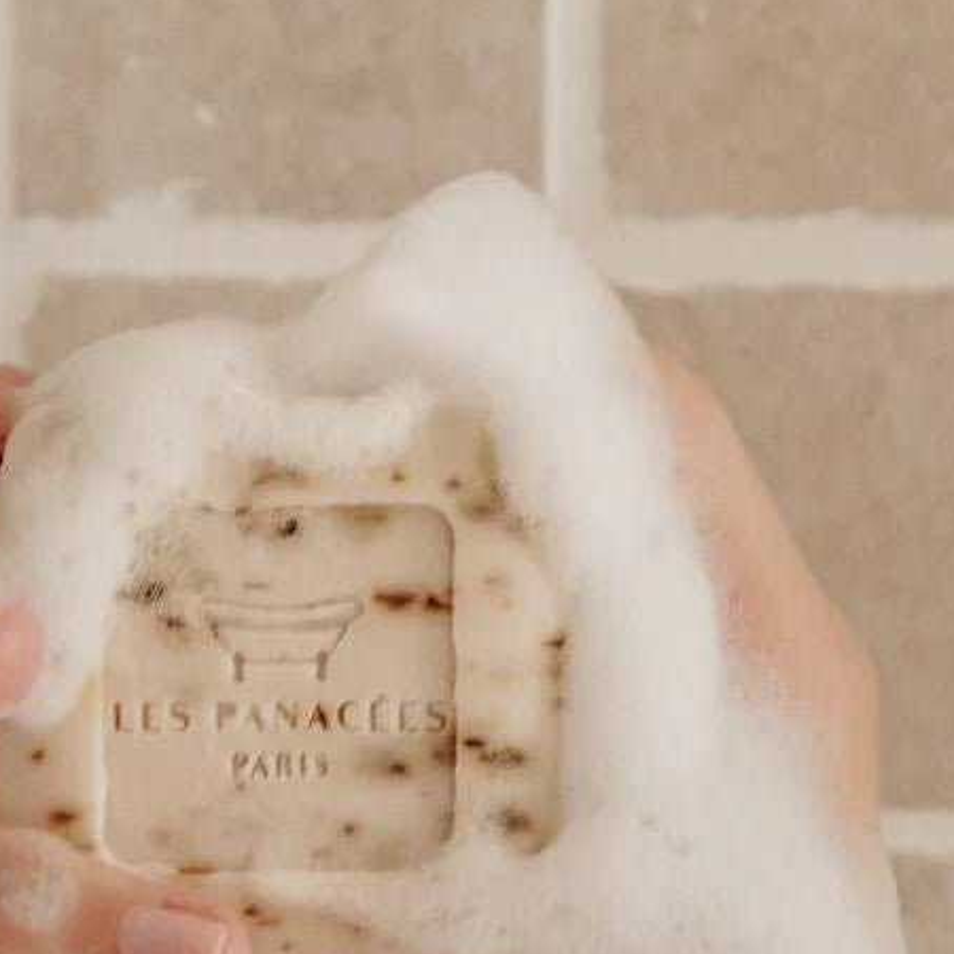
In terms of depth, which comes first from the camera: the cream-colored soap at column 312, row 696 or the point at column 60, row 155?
the cream-colored soap at column 312, row 696
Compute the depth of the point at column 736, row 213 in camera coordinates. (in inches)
about 20.1 in
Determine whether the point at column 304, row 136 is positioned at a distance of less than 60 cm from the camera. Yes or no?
yes
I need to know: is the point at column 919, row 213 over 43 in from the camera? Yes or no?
no
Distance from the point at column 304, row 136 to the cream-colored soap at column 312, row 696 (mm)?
about 130 mm
